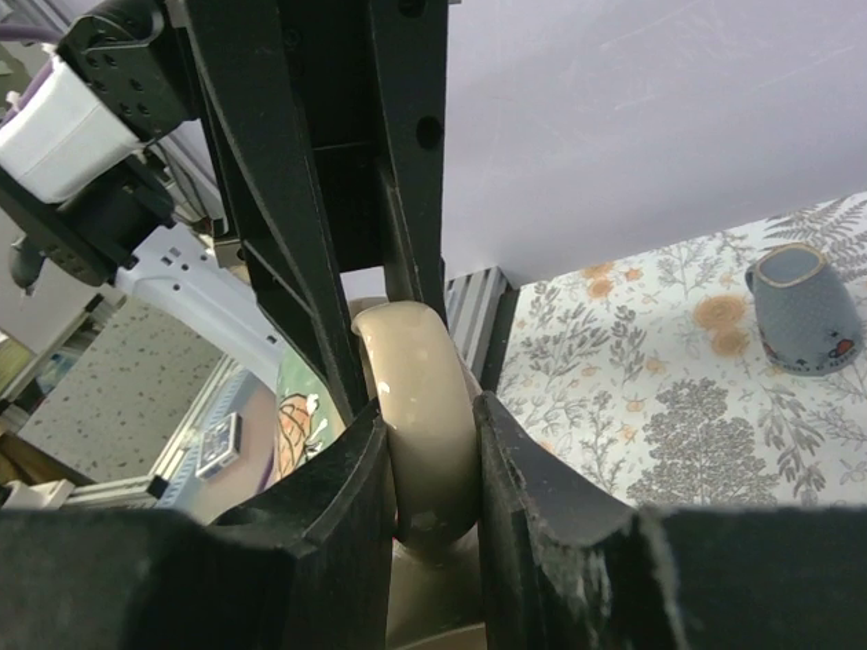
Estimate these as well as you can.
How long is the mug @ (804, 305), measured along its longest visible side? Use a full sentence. The estimate for the length of the mug @ (804, 305) is 101 mm.
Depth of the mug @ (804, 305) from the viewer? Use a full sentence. Seen from the camera, the mug @ (804, 305) lies at a depth of 418 mm.
